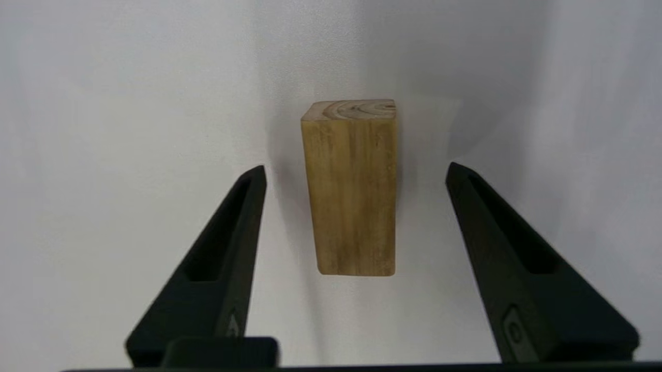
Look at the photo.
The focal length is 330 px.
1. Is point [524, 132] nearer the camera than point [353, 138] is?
no
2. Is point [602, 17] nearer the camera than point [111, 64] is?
yes
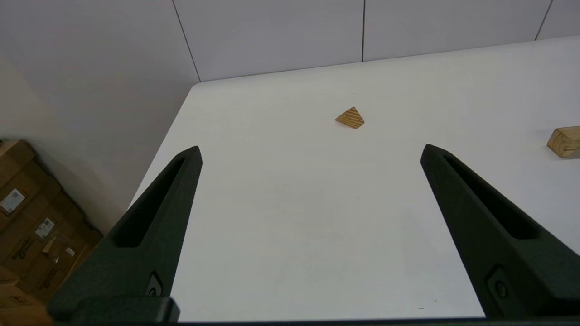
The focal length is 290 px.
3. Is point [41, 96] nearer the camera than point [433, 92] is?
no
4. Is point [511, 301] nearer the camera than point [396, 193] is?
yes
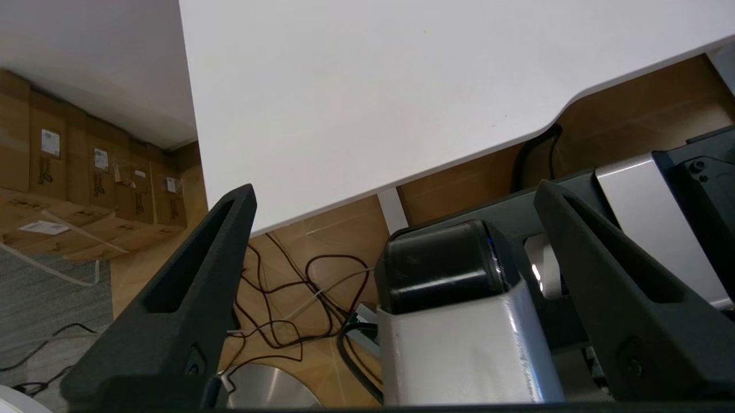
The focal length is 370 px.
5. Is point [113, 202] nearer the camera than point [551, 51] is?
no
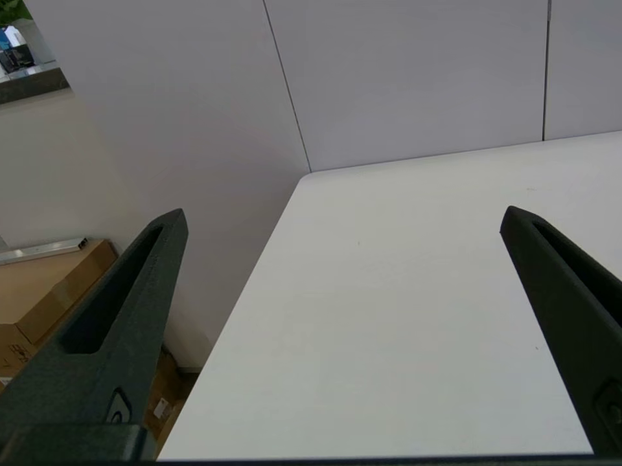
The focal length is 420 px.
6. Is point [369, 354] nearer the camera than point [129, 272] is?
no
